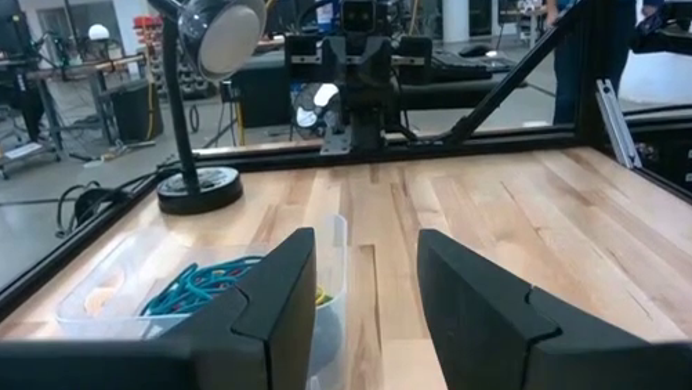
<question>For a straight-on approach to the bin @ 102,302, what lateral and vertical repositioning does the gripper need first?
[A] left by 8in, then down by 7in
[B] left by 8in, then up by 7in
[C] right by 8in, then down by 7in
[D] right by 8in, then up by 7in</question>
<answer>[A] left by 8in, then down by 7in</answer>
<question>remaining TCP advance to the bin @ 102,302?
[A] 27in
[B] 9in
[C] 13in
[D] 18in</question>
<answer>[B] 9in</answer>
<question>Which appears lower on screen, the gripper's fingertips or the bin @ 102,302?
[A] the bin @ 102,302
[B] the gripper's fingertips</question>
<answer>[A] the bin @ 102,302</answer>
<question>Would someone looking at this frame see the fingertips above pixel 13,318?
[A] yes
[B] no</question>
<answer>[A] yes</answer>
